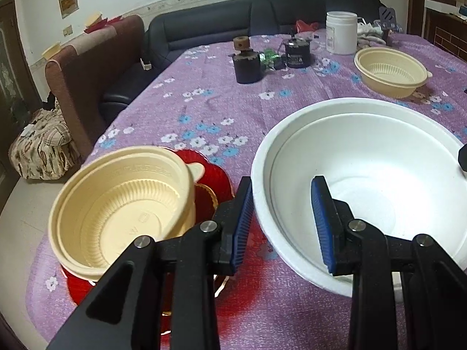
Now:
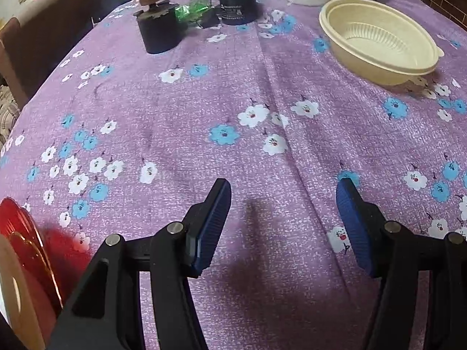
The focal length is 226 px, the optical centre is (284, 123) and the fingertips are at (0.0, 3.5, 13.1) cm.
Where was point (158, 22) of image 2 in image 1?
[250, 63]
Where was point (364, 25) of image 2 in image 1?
[382, 65]
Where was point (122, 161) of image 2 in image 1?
[247, 136]
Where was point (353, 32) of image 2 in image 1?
[375, 70]
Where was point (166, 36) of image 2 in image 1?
[253, 73]
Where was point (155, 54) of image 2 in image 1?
[246, 84]
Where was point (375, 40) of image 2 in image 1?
[390, 73]
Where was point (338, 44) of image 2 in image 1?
[367, 76]
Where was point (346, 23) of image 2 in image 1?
[370, 64]
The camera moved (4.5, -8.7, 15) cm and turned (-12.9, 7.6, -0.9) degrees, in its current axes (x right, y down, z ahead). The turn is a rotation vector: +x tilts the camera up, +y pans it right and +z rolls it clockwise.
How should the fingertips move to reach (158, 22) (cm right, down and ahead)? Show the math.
In image 1: (250, 63)
Lens distortion: too large to triangulate
Depth by eye: about 24.2 cm
Right of the camera: about -16.5 cm
Down from the camera: about -13.3 cm
Offset = (right, down, depth) - fingertips = (-16.5, -13.3, 24.2) - (0.0, 3.5, 13.1) = (-16.5, -16.8, 11.1) cm
Between the fingers? no
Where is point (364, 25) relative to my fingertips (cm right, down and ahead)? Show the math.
In image 1: (382, 65)
Lens distortion: too large to triangulate
Depth by eye: about 28.1 cm
Right of the camera: about 11.3 cm
Down from the camera: about -13.7 cm
Offset = (right, down, depth) - fingertips = (11.3, -13.7, 28.1) - (0.0, 3.5, 13.1) = (11.3, -17.2, 15.0) cm
Between the fingers? no
